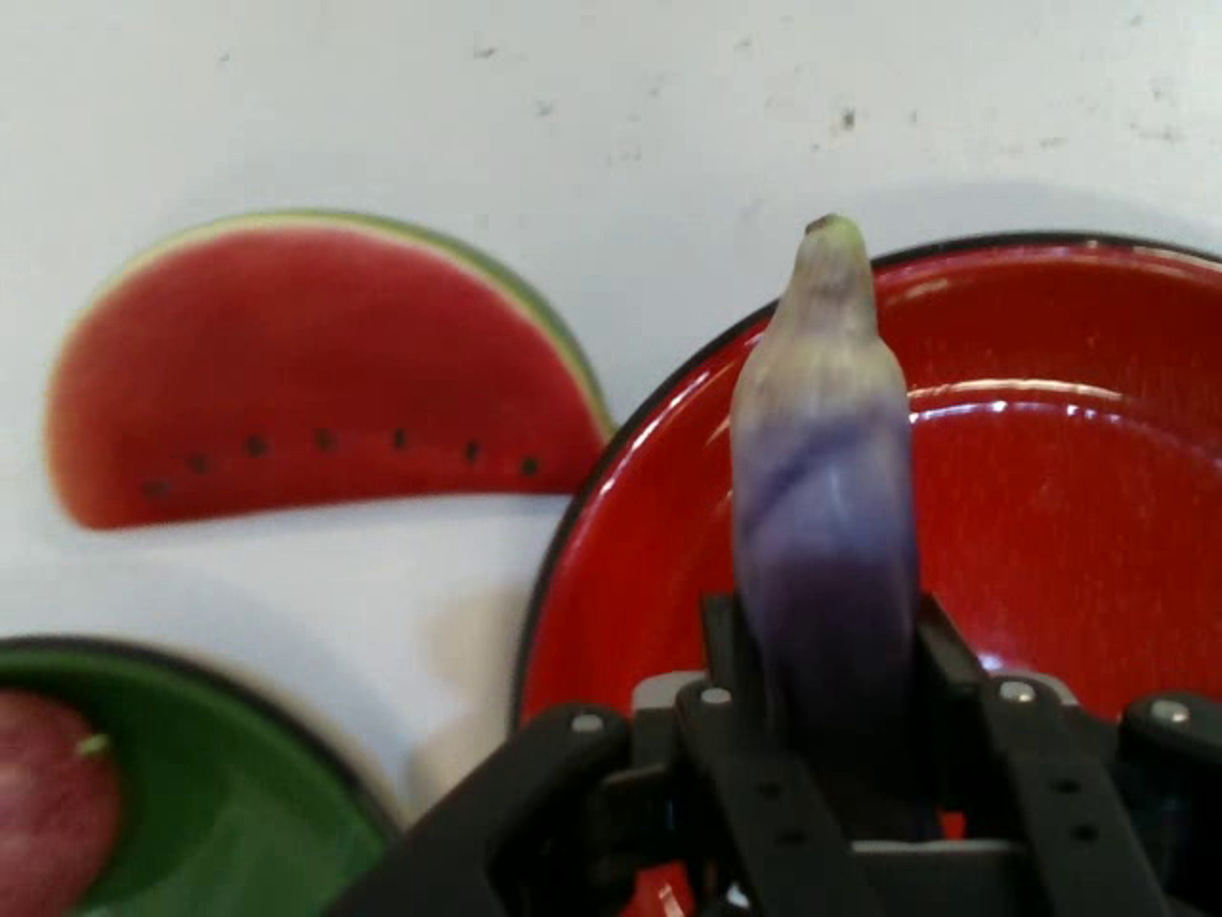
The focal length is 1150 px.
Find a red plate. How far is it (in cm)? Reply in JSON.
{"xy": [1070, 476], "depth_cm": 29.3}
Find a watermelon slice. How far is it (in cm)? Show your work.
Position in the image: (314, 404)
Edge pixels: (48, 381), (575, 341)
Span in pixels = √((575 - 48)² + (381 - 341)²) = 529 px
Real span ≈ 13.5 cm
Depth = focal length × real span / span in pixels = 1150 × 13.5 / 529 = 29.3 cm
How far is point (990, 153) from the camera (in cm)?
31.1
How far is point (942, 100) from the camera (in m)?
0.314
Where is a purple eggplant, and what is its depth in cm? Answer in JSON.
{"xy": [825, 516], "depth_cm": 14.8}
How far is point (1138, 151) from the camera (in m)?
0.307
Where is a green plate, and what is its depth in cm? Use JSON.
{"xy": [191, 841], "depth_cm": 29.6}
